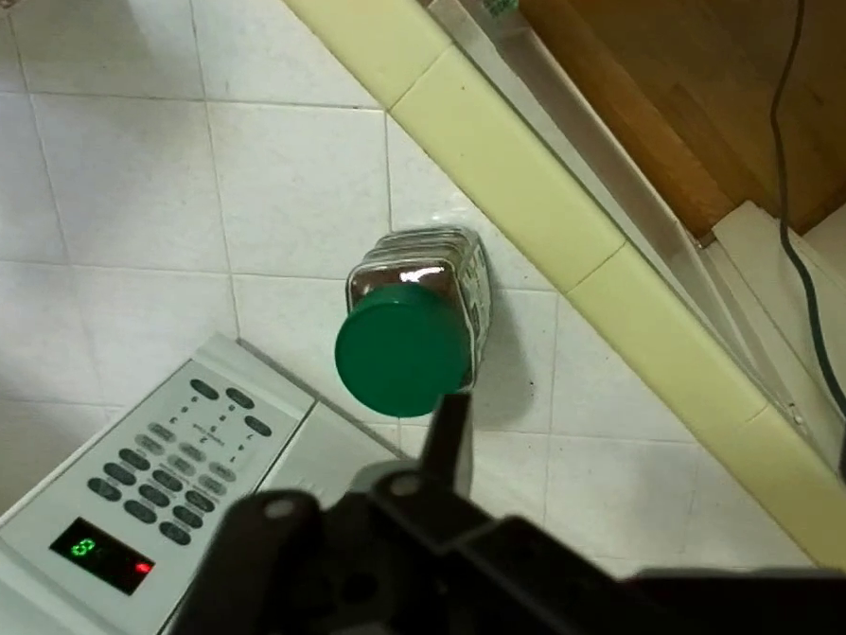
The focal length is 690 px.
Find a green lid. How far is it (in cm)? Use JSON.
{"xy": [403, 339], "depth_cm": 34.2}
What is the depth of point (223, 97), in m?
0.405
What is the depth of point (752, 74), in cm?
118.1
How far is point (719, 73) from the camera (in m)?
1.183
